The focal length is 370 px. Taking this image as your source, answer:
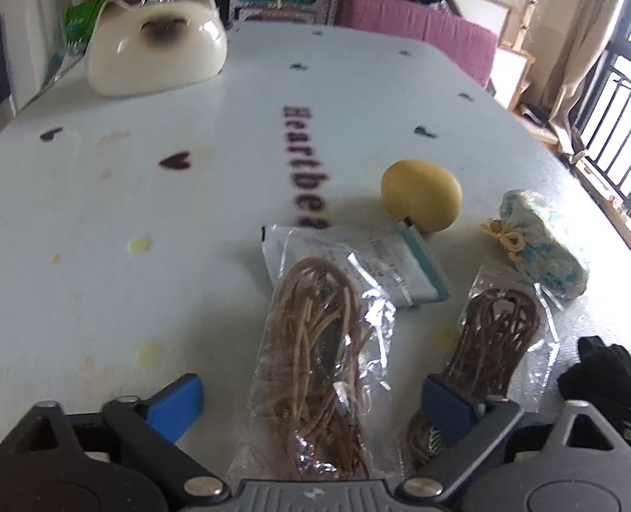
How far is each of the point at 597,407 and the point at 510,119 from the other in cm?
45.8

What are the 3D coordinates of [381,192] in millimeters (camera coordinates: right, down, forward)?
(49, -48, 273)

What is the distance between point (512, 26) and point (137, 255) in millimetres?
2102

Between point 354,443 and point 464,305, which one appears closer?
point 354,443

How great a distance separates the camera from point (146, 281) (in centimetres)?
18.9

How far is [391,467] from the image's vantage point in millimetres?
136

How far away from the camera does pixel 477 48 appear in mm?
1382

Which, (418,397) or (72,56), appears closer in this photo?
(418,397)

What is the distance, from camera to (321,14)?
1.400 metres

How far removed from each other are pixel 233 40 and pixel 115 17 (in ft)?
0.894

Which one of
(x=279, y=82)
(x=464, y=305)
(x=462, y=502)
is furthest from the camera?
(x=279, y=82)

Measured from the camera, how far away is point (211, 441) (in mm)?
136

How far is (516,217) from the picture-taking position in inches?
8.80

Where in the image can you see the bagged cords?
(314, 352)

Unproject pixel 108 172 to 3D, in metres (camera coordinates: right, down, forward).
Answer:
(-0.161, -0.069, 0.254)

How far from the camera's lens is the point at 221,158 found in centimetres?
27.9

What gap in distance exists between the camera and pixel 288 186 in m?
0.264

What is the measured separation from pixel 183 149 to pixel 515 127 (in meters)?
0.437
